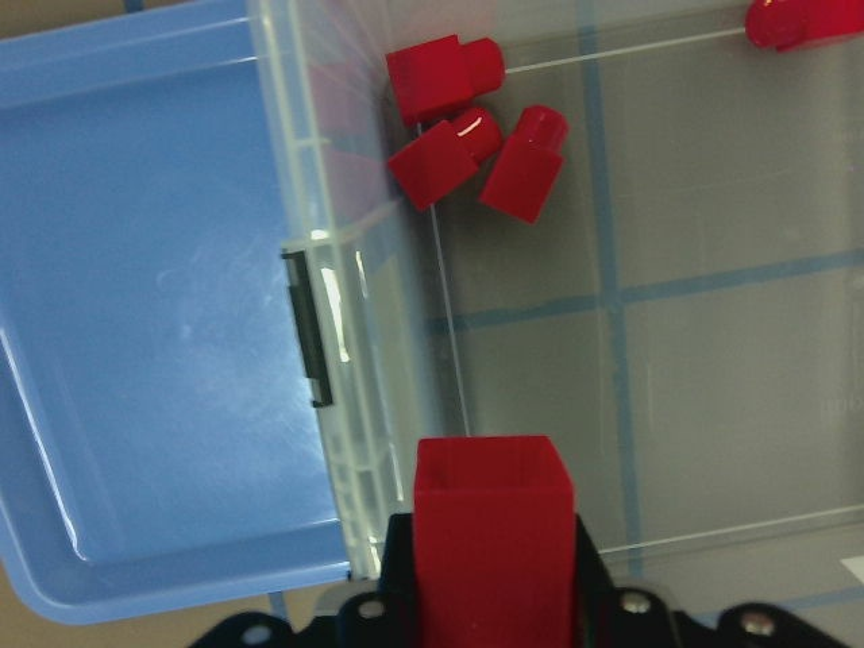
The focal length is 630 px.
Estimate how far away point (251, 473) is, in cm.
39.6
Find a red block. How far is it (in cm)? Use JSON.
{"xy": [493, 498], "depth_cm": 12.2}
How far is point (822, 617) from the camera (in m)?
0.435
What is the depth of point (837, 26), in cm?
30.9
